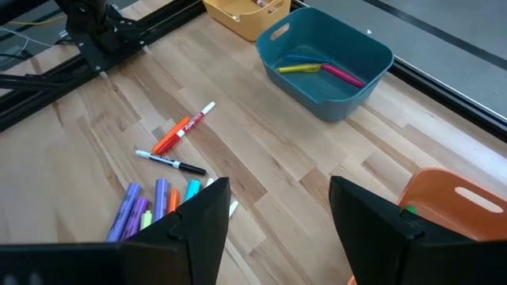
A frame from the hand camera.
| depth to the orange marker at [159, 150] | 44.4 cm |
| required vertical fingertip shift to the orange bin at [451, 201], wrist frame | 12.9 cm down |
| gripper tip distance to the purple cylindrical plastic marker at [162, 183] | 34.1 cm |
| jaw tips to the orange bin at [451, 201] forward along the gripper's axis | 18.4 cm |
| sideways offset of the orange bin at [451, 201] from fingertips | 23.8 cm right |
| the orange marker at [159, 150] left/right of gripper | Left |
